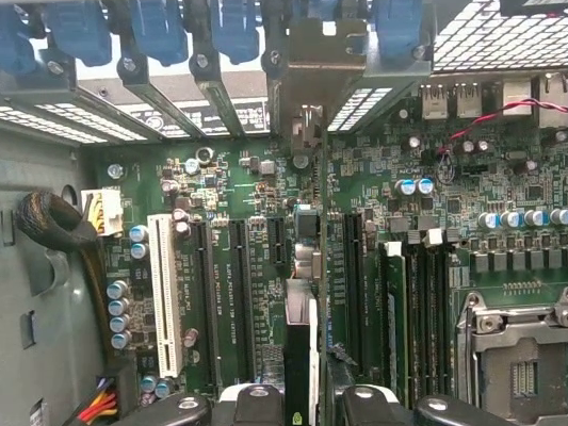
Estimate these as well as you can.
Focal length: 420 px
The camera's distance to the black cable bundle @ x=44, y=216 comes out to 164 mm.
